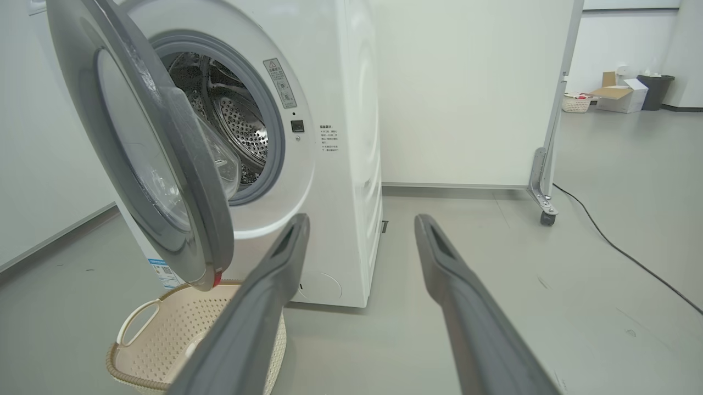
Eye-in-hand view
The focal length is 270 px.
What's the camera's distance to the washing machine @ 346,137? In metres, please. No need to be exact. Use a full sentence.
The distance between the lens and the washing machine @ 346,137 is 0.45 m.
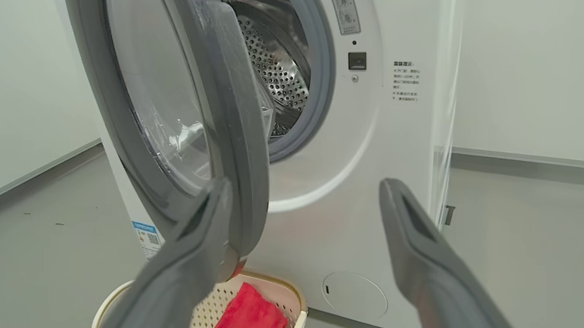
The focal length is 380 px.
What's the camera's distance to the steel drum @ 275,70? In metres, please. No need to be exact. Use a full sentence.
The distance between the lens and the steel drum @ 275,70 is 0.54 m.
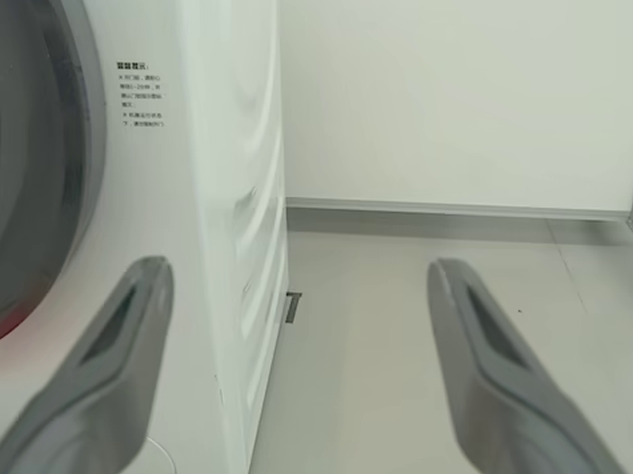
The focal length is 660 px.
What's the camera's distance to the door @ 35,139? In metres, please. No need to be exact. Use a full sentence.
The distance between the lens and the door @ 35,139 is 0.42 m.
